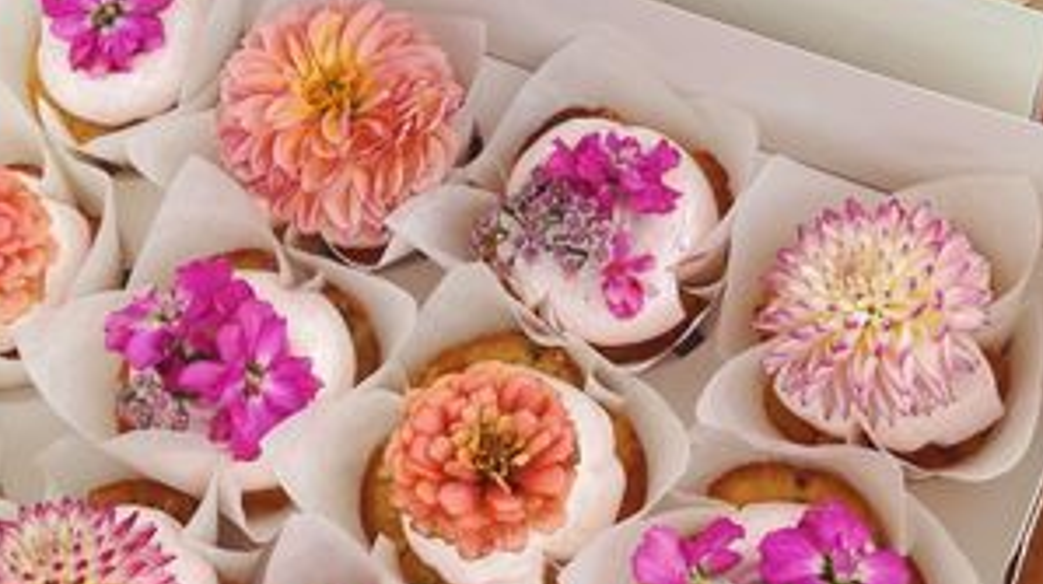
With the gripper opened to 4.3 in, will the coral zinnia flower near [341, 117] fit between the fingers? yep
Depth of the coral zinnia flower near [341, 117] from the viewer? approximately 28.1 in
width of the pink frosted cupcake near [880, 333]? approximately 2.7 in
